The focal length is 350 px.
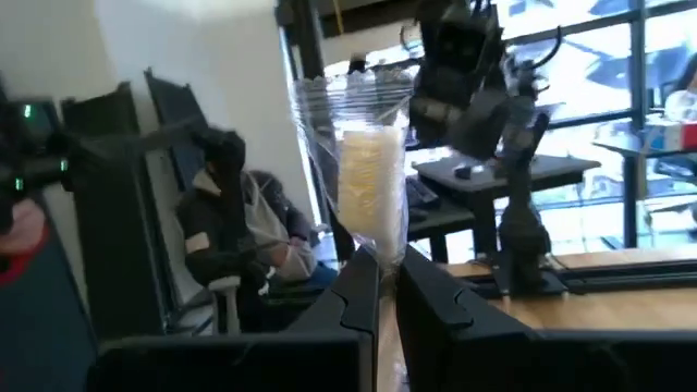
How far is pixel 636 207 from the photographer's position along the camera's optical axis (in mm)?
2357

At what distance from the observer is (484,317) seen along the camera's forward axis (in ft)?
0.203

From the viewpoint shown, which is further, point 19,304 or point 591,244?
point 591,244

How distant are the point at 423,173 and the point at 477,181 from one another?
1.148 feet

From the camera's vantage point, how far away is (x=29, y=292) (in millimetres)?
1563

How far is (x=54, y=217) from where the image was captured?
244.0 cm

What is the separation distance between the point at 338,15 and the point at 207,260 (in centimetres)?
287.5

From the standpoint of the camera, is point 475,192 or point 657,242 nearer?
point 475,192

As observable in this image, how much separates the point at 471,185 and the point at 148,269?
7.562 feet

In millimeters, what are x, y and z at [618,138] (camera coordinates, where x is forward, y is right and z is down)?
(2371, 1785, -384)

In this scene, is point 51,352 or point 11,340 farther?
point 51,352

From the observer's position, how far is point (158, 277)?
97.56 inches

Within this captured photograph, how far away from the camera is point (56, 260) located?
1697 mm

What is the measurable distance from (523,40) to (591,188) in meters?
1.496

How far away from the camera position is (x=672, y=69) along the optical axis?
3021 mm

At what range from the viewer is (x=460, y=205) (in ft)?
3.640

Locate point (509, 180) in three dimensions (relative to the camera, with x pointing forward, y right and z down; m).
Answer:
(0.676, 0.295, -0.029)
